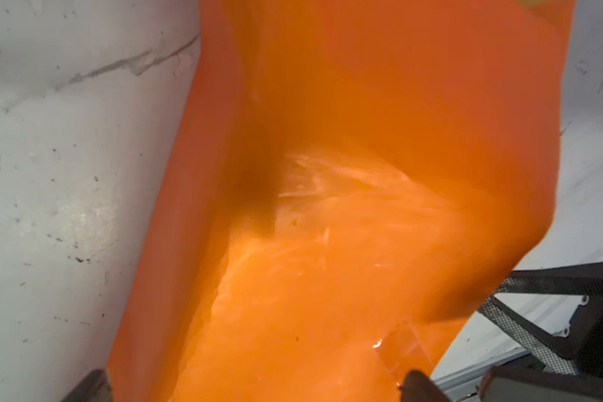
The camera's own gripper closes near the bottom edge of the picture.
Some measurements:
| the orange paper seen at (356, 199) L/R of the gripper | right |
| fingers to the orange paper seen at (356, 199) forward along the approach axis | 1.4 inches |
